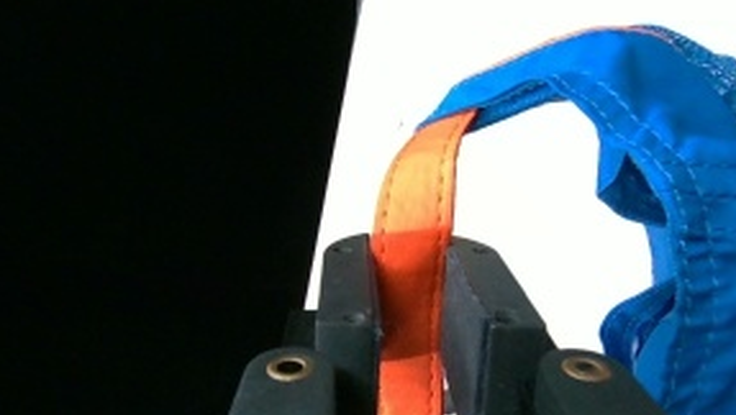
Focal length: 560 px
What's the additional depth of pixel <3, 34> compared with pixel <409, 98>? 38.0 cm.
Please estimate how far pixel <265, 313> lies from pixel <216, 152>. 39.5 cm.
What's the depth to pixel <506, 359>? 7.8 cm.
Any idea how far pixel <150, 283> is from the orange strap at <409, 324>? 112.8 cm.
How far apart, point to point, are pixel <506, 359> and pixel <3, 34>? 113.9 cm.
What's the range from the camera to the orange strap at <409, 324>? 11.8 cm.
